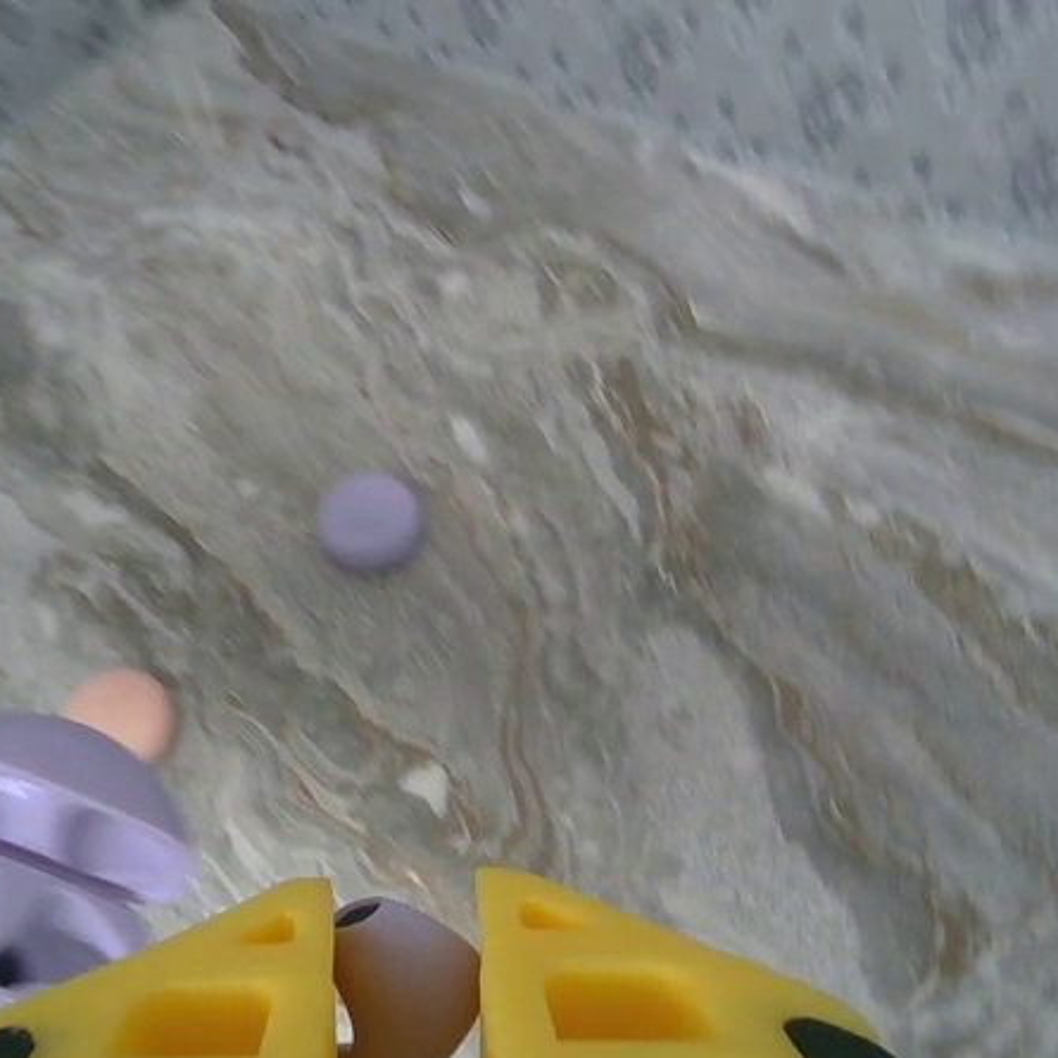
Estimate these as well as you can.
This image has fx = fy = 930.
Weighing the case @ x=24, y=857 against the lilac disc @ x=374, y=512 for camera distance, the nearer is the case.
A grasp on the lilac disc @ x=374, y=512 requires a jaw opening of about 4.9 cm.
